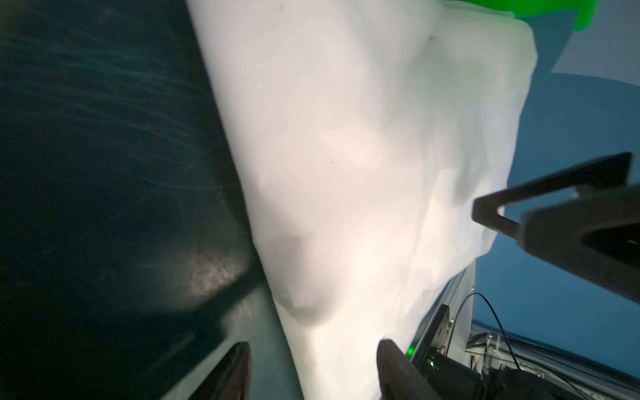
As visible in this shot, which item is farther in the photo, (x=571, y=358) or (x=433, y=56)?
(x=571, y=358)

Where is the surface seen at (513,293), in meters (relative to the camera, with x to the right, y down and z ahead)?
(0.471, 0.196, 0.533)

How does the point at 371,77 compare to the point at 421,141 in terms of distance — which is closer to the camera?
the point at 371,77

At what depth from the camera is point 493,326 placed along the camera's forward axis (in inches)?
22.85

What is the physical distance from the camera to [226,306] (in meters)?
0.098

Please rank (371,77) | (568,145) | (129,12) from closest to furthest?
(129,12) < (371,77) < (568,145)

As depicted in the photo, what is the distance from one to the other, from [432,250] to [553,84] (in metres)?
0.376

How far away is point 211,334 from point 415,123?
132 mm

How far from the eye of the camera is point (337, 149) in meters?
0.089

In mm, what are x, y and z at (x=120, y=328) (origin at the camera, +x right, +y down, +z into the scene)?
(-64, 37, 72)

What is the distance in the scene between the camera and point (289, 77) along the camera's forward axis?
7.2 centimetres

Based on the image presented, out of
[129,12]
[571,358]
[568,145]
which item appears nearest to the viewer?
[129,12]

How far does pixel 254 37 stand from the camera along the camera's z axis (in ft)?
0.215

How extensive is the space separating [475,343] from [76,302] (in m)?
0.779

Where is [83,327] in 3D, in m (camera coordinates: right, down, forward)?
(-0.069, 0.033, 0.066)

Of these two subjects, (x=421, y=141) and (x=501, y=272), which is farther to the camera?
(x=501, y=272)

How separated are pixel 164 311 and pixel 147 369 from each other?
19mm

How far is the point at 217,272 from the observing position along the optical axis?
9.3cm

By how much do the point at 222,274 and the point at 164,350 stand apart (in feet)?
0.101

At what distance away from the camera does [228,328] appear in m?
0.100

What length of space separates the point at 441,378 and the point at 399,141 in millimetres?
319

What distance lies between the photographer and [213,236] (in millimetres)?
88

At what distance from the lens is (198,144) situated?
0.248ft
